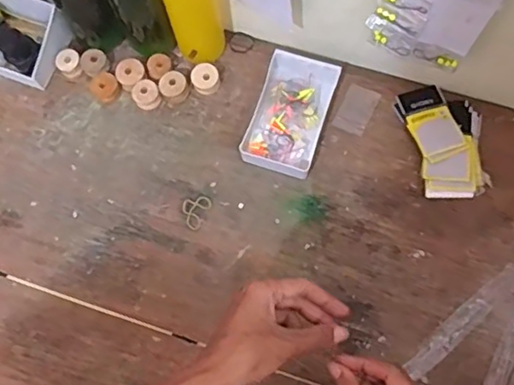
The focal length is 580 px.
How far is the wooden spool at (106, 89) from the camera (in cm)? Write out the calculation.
Edge pixels: (93, 77), (115, 99)
Real span ≈ 3.8 cm
Span in pixels = √((115 - 93)² + (99 - 77)²) = 31 px
Depth = focal length · real span / span in pixels = 580 · 3.8 / 31 = 71.1 cm
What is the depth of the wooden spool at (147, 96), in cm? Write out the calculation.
Edge pixels: (146, 79), (146, 110)
Real span ≈ 3.9 cm
Span in pixels = 110 - 79 = 31 px
Depth = focal length · real span / span in pixels = 580 · 3.9 / 31 = 73.0 cm
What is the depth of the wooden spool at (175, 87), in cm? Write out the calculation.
Edge pixels: (173, 70), (173, 104)
Real span ≈ 4.2 cm
Span in pixels = 104 - 70 = 34 px
Depth = focal length · real span / span in pixels = 580 · 4.2 / 34 = 71.6 cm
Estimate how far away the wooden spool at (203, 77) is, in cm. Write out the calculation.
Edge pixels: (205, 62), (205, 95)
Real span ≈ 4.0 cm
Span in pixels = 95 - 62 = 33 px
Depth = focal length · real span / span in pixels = 580 · 4.0 / 33 = 70.3 cm
